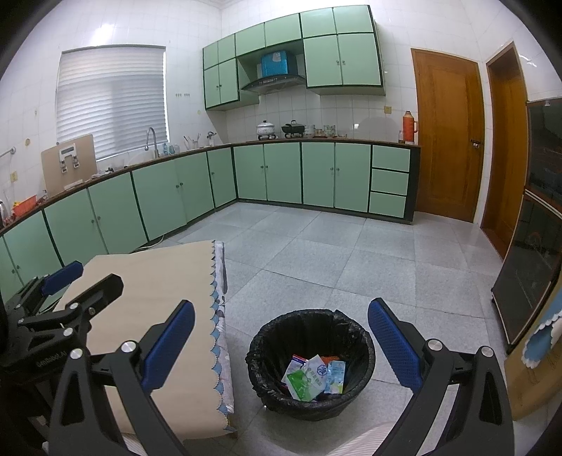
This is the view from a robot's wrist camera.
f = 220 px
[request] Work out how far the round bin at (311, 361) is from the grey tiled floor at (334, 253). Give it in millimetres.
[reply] 998 millimetres
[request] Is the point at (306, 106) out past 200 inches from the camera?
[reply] no
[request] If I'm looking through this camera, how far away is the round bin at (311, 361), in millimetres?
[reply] 582 millimetres
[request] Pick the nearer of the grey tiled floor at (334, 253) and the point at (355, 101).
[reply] the grey tiled floor at (334, 253)
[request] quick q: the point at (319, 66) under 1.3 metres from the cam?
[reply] no
